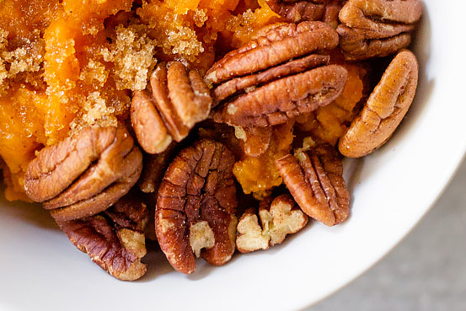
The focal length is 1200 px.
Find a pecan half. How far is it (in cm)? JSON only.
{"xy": [277, 76], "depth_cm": 26.4}
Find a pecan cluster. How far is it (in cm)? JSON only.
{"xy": [243, 126], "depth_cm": 27.3}
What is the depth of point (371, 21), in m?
0.273
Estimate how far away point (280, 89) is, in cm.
26.1
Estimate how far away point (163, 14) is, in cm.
27.7
